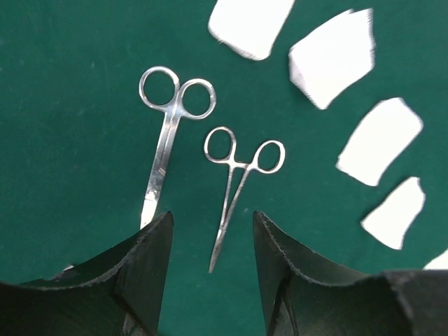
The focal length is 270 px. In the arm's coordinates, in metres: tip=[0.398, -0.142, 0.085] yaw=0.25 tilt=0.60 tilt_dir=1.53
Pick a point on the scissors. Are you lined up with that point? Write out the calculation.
Scissors: pixel (168, 133)
Where the gripper would land if lowered vertically: (200, 178)
Error right in the picture ≈ -0.023 m
Error up in the picture ≈ 0.036 m
Picture right, in the arm's axes = (cos(yaw), sin(yaw)) = (cos(0.25), sin(0.25)) = (0.969, 0.247)
Picture up, in the arm's axes = (-sin(yaw), cos(yaw)) = (-0.247, 0.969)
Move = error right * picture right + error up * picture up = -0.023 * (0.969, 0.247) + 0.036 * (-0.247, 0.969) = (-0.031, 0.029) m
Target = tip + move = (0.398, -0.142) + (-0.031, 0.029) = (0.367, -0.113) m
Distance to move = sqrt((-0.031)^2 + 0.029^2) = 0.042 m
Lined up (within 0.02 m)? 0.042 >= 0.02, so no
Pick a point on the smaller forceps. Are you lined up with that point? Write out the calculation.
Smaller forceps: pixel (222, 228)
Where the gripper would land if lowered vertically: (200, 178)
Error right in the picture ≈ 0.018 m
Error up in the picture ≈ -0.044 m
Picture right, in the arm's axes = (cos(yaw), sin(yaw)) = (cos(0.25), sin(0.25)) = (0.969, 0.247)
Picture up, in the arm's axes = (-sin(yaw), cos(yaw)) = (-0.247, 0.969)
Move = error right * picture right + error up * picture up = 0.018 * (0.969, 0.247) + (-0.044) * (-0.247, 0.969) = (0.028, -0.038) m
Target = tip + move = (0.398, -0.142) + (0.028, -0.038) = (0.426, -0.180) m
Distance to move = sqrt(0.028^2 + (-0.038)^2) = 0.047 m
Lined up (within 0.02 m)? 0.047 >= 0.02, so no
